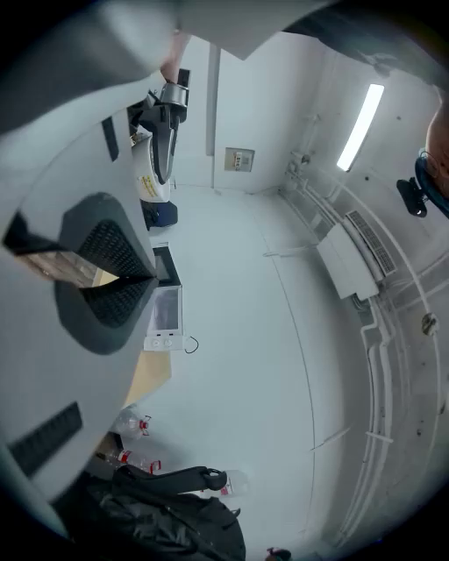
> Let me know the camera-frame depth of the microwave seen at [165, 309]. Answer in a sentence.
In this image, the depth of the microwave seen at [165, 309] is roughly 0.85 meters.
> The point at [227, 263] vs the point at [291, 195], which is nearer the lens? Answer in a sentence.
Looking at the point at [227, 263] and the point at [291, 195], the camera sits closer to the point at [227, 263].
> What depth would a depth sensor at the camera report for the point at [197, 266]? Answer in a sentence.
In this image, the depth of the point at [197, 266] is roughly 1.55 meters.
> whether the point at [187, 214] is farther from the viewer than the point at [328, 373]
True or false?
true
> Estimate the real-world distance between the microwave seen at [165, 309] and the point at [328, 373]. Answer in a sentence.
The microwave seen at [165, 309] and the point at [328, 373] are 1.85 meters apart.
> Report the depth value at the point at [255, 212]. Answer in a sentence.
The z-distance from the camera to the point at [255, 212] is 2.16 meters.
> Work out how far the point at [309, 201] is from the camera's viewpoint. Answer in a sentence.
The point at [309, 201] appears at a camera distance of 1.86 meters.
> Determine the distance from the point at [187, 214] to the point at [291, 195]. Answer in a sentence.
Measured point to point, the point at [187, 214] and the point at [291, 195] are 2.12 meters apart.
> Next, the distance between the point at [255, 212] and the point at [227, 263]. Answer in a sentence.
Measured in 3D, the distance from the point at [255, 212] to the point at [227, 263] is 1.25 meters.
